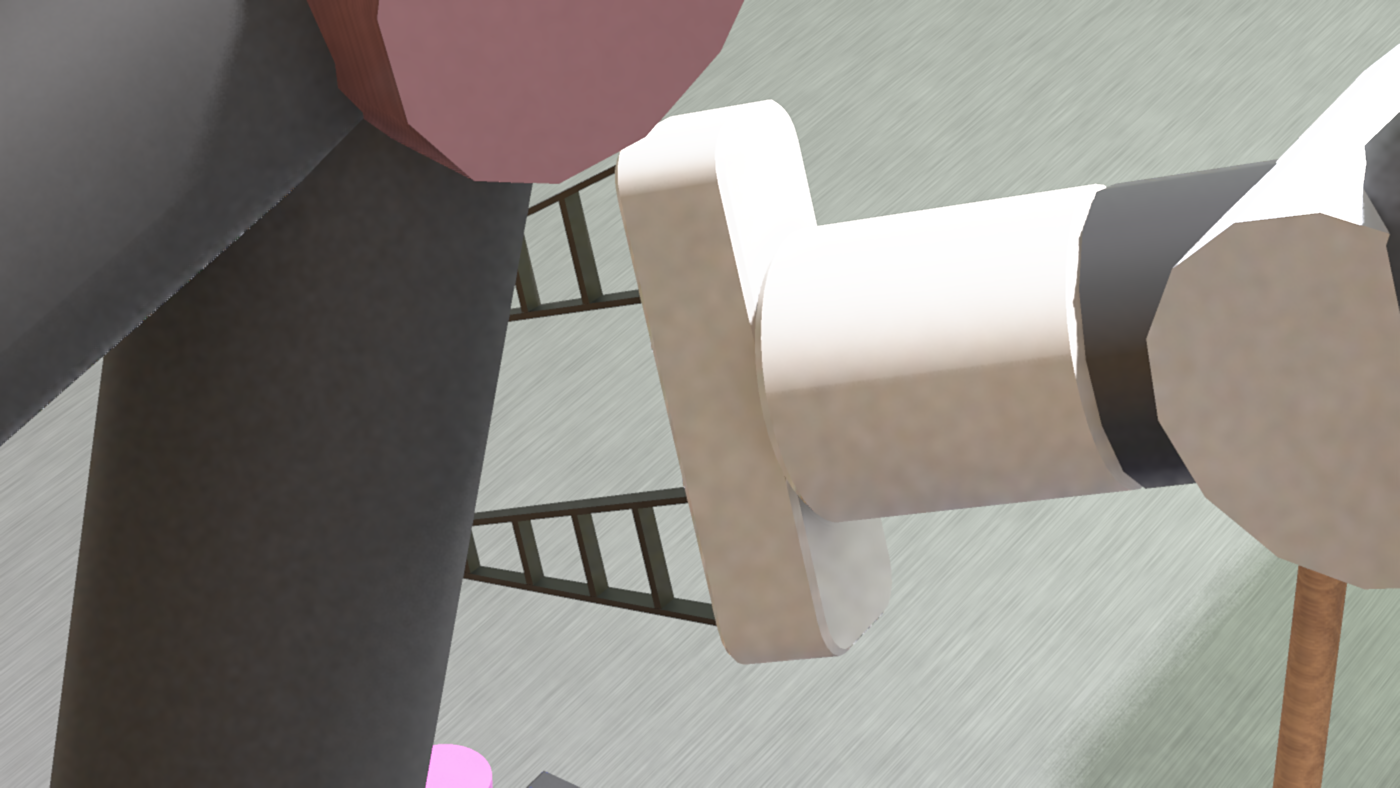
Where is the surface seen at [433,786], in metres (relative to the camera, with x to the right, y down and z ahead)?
(-0.080, 0.117, 0.959)

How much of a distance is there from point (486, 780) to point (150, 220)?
0.490m

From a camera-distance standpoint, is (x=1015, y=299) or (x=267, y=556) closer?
(x=267, y=556)

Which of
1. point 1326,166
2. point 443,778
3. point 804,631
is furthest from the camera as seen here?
point 443,778

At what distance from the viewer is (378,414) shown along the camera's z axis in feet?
1.809

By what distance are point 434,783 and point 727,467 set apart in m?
0.247

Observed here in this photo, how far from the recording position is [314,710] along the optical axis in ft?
1.880

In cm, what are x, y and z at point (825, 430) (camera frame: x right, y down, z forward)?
(2.8, 0.8, 72.7)

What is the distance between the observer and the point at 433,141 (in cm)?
50.8

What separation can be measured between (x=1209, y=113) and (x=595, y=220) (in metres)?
0.542

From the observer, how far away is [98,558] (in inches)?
22.75

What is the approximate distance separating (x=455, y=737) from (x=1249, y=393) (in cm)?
146.1

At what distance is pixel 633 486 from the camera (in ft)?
7.598

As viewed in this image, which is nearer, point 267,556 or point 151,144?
point 151,144

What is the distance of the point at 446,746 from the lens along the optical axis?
3.193 ft

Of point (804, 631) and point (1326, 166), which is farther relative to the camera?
point (804, 631)

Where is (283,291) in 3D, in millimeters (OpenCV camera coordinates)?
(-70, -17, 539)

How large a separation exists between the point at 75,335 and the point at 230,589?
0.082 meters

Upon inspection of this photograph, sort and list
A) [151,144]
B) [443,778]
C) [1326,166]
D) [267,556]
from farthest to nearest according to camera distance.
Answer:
[443,778], [1326,166], [267,556], [151,144]

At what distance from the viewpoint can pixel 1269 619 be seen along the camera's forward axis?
7.156 feet

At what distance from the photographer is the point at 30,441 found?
7.788 feet

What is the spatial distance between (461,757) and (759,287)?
0.911 ft

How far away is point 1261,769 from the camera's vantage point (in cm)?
205.9
